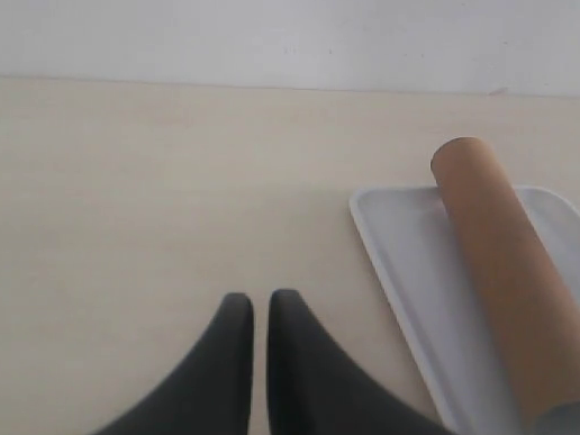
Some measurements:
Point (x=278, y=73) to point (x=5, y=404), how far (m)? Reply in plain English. Point (x=5, y=404) lies at a distance from point (x=278, y=73) of about 0.484 m.
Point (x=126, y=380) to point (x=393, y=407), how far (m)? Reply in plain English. Point (x=393, y=407) lies at a distance from point (x=126, y=380) of about 0.268 m.
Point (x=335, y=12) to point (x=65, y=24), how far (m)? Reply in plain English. Point (x=65, y=24) lies at a distance from point (x=335, y=12) of about 0.300 m.
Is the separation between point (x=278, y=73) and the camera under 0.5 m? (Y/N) N
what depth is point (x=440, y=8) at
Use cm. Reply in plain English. The depth of point (x=440, y=8) is 64.2 cm.
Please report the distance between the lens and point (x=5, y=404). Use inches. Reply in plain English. From where the picture was taken, point (x=5, y=404) is about 11.4 in away.
